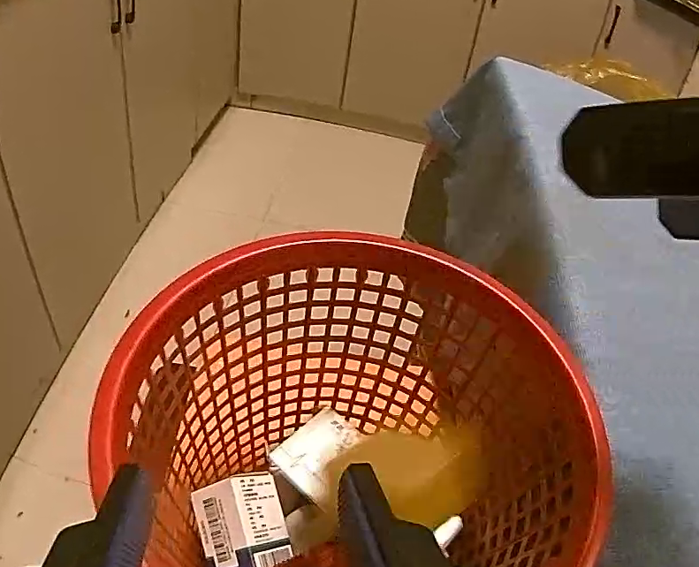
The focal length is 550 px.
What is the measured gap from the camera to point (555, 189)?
0.356 meters

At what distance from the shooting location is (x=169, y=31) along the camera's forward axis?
108.7 cm

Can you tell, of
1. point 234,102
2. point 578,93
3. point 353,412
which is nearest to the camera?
point 353,412

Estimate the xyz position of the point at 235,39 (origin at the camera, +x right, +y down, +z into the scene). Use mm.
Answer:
(-329, -783, 1577)

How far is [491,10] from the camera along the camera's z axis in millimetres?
1432

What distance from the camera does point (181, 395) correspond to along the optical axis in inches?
9.50

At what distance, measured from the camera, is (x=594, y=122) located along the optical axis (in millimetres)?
100

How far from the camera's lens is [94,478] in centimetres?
15.8

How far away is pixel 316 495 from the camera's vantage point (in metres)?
0.281

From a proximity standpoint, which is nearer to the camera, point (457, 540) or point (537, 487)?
point (537, 487)

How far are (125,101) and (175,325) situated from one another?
3.032ft

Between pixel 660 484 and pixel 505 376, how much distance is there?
0.312 ft

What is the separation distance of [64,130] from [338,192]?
0.867 metres

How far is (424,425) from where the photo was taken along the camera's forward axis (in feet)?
1.015

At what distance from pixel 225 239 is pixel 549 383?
3.806 ft

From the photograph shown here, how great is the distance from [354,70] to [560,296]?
1.528m

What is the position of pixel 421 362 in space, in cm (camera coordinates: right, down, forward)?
(4.0, 4.2, 29.5)

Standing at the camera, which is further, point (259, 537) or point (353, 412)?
point (353, 412)

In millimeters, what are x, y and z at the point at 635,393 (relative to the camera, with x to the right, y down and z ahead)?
(145, 50, 240)

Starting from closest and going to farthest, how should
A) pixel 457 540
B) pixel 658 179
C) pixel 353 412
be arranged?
pixel 658 179
pixel 457 540
pixel 353 412

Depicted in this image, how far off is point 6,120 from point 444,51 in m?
1.309

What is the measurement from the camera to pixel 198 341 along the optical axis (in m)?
0.244

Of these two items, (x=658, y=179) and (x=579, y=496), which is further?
(x=579, y=496)
